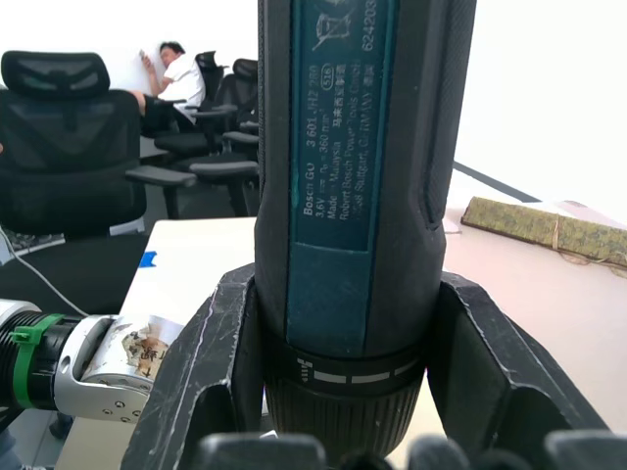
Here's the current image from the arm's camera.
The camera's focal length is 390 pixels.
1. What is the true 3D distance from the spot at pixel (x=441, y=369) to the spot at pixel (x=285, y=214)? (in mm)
44 millimeters
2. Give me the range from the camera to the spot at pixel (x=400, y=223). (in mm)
61 millimeters
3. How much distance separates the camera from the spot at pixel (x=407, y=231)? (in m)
0.061 meters
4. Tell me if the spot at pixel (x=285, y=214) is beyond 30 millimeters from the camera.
yes
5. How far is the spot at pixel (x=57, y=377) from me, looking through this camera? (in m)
0.213 meters
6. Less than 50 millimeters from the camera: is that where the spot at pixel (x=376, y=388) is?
no
